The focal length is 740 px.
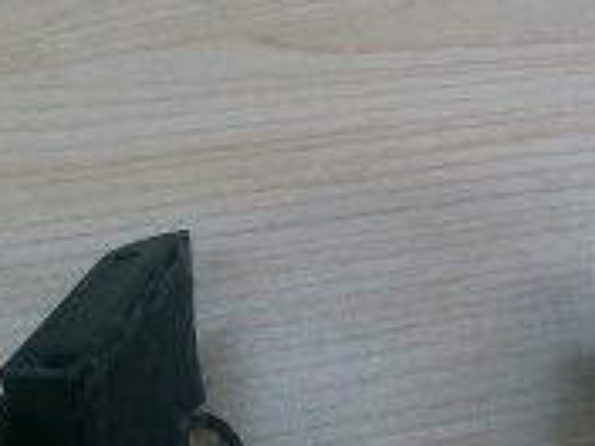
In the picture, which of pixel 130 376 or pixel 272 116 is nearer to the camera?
pixel 130 376

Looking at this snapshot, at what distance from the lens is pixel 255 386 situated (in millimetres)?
105

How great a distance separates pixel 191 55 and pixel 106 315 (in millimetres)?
78

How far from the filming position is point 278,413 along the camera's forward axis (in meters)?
0.103

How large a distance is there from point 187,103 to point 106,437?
0.262ft

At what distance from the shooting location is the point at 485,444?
0.099m

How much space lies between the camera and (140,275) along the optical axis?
8.1cm

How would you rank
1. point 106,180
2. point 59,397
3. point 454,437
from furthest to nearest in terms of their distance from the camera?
point 106,180 → point 454,437 → point 59,397

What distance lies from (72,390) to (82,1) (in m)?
0.105

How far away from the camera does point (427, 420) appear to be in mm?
101

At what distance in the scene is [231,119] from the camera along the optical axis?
0.429 ft

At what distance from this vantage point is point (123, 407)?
0.068 metres

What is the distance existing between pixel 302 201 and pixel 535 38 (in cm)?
5.6

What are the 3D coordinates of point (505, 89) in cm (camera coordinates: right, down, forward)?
(3.8, -2.4, 13.1)

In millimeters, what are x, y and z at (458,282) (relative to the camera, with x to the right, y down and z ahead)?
(25, 9, 112)

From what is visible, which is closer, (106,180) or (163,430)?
(163,430)

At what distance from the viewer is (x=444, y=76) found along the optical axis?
13.4 centimetres

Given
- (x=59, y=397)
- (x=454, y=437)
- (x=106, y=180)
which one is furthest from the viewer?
(x=106, y=180)

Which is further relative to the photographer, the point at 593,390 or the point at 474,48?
the point at 474,48

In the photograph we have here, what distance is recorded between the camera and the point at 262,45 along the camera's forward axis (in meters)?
0.140

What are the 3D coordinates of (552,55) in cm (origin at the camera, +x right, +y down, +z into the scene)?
(4.7, -3.1, 13.5)

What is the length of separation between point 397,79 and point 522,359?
56 mm

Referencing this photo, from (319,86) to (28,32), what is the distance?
0.186ft
